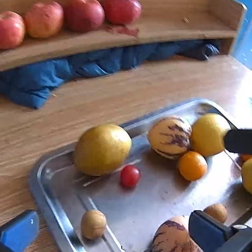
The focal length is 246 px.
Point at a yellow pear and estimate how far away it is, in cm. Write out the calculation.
Location: (101, 150)
Endpoints: (94, 176), (110, 123)
Size in the image = sqrt((110 - 94)^2 + (176 - 123)^2) = 55 px
Physical size: about 6.1 cm
Distance from the camera = focal length * physical size / size in the image = 246 * 6.1 / 55 = 27.3 cm
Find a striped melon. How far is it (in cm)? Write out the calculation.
Location: (169, 137)
Endpoints: (167, 158), (170, 115)
Size in the image = sqrt((170 - 167)^2 + (158 - 115)^2) = 43 px
Physical size: about 5.2 cm
Distance from the camera = focal length * physical size / size in the image = 246 * 5.2 / 43 = 29.7 cm
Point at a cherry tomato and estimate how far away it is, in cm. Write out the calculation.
Location: (130, 176)
Endpoints: (130, 164), (130, 190)
Size in the image = 190 - 164 = 26 px
Physical size: about 3.0 cm
Distance from the camera = focal length * physical size / size in the image = 246 * 3.0 / 26 = 28.4 cm
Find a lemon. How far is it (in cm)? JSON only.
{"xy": [209, 134], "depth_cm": 29.4}
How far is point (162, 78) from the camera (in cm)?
42.9
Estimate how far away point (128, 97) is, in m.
0.389
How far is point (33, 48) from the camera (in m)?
0.344
